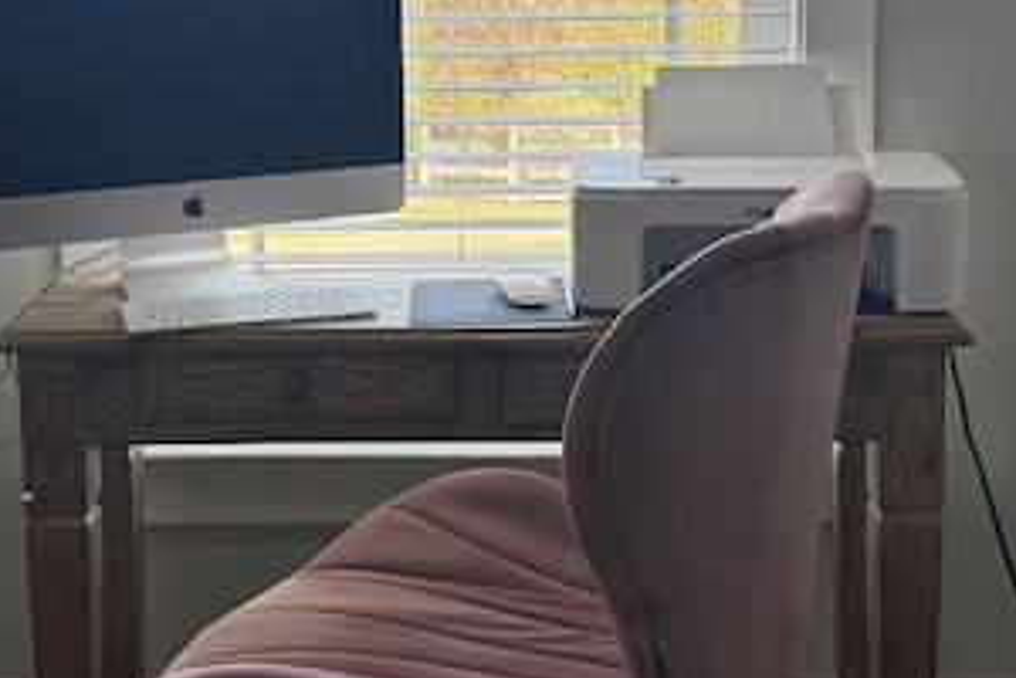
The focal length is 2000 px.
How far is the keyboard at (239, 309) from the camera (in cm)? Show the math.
Opposite edges: (119, 309), (390, 294)
Physical size ≈ 32.2 cm
Size in pixels = √((390 - 119)² + (309 - 294)²) = 271 px
Depth = focal length × physical size / size in pixels = 2000 × 32.2 / 271 = 237.6 cm
